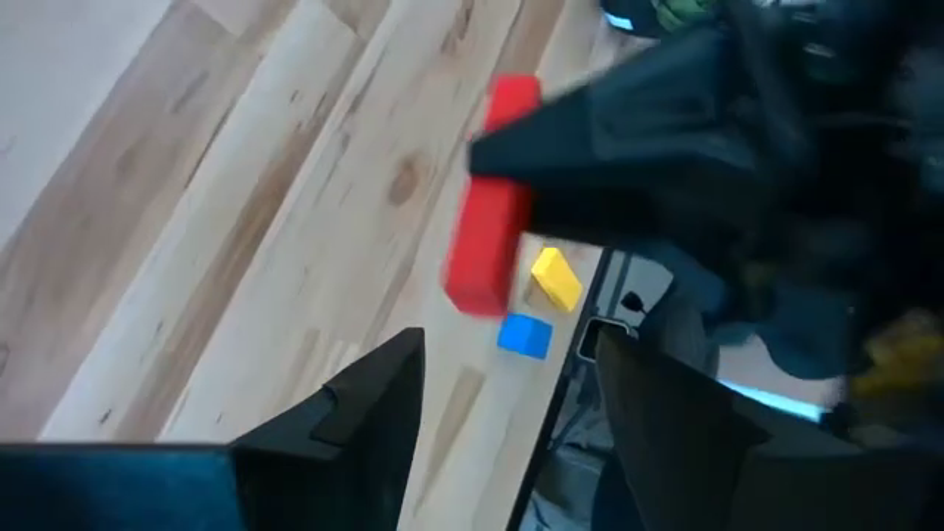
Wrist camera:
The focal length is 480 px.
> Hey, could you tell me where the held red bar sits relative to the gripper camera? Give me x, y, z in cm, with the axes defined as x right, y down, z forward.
(0.4, -1.4, 14.1)
